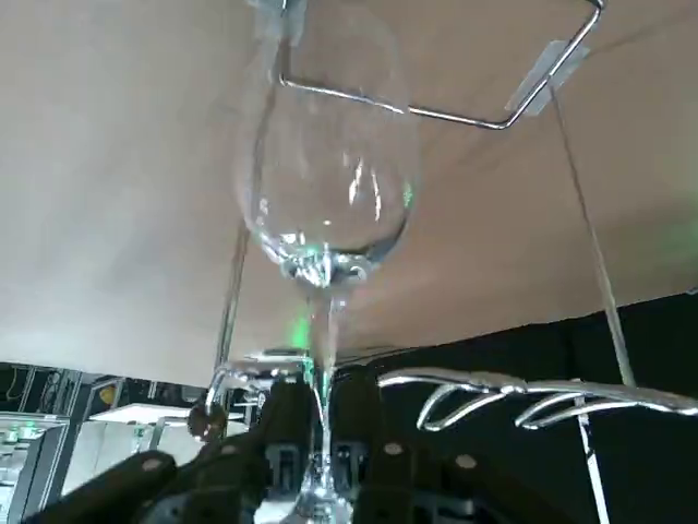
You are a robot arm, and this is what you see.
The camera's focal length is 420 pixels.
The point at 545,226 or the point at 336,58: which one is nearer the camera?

point at 336,58

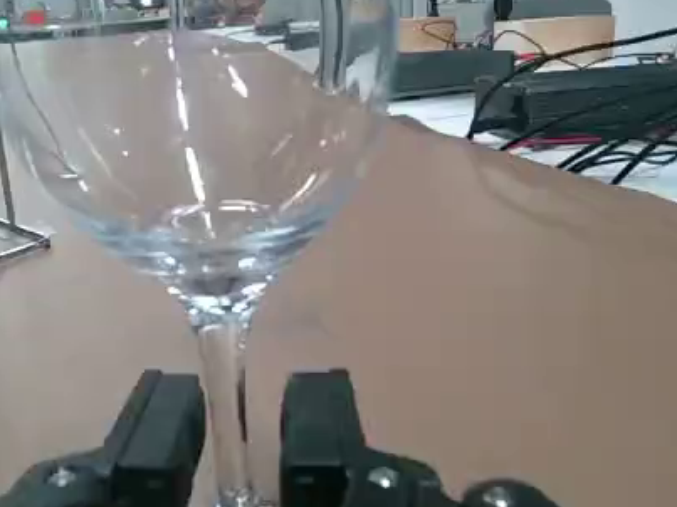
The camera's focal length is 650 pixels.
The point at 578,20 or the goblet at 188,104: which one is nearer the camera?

goblet at 188,104

